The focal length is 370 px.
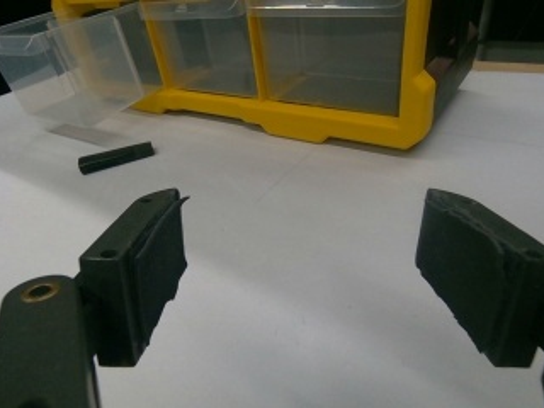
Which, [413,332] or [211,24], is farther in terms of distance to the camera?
[211,24]

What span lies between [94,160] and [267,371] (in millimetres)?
235

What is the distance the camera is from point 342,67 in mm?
259

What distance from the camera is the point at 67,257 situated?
0.220m

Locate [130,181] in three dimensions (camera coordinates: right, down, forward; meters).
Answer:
(-0.109, -0.018, 0.284)

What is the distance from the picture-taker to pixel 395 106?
0.250m

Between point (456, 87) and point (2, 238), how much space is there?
1.137 feet

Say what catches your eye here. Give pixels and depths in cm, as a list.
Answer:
- bar (116, 157): 30.5 cm

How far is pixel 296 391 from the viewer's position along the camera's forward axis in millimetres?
139

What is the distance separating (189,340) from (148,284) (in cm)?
9.7

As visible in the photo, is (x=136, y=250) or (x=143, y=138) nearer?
(x=136, y=250)

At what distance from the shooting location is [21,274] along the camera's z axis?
0.213 meters

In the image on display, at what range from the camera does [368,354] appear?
0.483 ft

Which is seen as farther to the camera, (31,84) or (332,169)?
(31,84)

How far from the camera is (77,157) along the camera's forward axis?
332mm

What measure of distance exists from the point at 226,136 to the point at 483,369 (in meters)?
0.253

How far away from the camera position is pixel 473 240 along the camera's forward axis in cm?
8.0

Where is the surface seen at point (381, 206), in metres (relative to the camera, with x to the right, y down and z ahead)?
(0.065, 0.002, 0.219)
